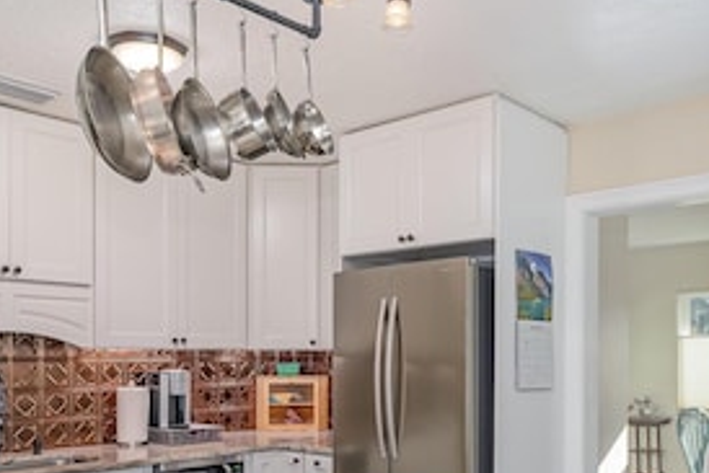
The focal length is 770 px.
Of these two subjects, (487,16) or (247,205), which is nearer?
(487,16)

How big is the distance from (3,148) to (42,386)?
1118mm

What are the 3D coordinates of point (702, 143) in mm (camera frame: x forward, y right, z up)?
(3275, 1474, 377)

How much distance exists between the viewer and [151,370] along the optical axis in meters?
4.12

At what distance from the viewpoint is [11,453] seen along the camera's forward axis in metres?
3.52

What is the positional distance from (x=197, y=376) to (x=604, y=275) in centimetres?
283

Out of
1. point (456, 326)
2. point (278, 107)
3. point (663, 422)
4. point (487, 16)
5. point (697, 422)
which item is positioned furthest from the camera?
point (663, 422)

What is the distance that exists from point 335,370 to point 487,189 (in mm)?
1082

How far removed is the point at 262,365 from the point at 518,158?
2.07 meters

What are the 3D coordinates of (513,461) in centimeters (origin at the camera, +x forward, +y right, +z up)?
(316, 69, -97)

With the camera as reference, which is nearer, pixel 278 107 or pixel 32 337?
pixel 278 107

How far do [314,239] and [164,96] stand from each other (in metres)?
2.43

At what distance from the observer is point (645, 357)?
24.5 feet

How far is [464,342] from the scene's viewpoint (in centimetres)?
308

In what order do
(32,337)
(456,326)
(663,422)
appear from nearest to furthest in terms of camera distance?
(456,326) < (32,337) < (663,422)

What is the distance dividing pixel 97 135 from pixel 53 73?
4.81 ft

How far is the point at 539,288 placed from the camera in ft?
11.1

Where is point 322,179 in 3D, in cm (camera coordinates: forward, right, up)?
(435, -17, 29)

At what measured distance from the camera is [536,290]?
3.38m

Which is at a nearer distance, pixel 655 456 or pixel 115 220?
pixel 115 220

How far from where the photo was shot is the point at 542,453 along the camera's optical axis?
3.34 m

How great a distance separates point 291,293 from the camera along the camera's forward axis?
4.24m

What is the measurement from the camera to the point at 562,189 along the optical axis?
367 centimetres
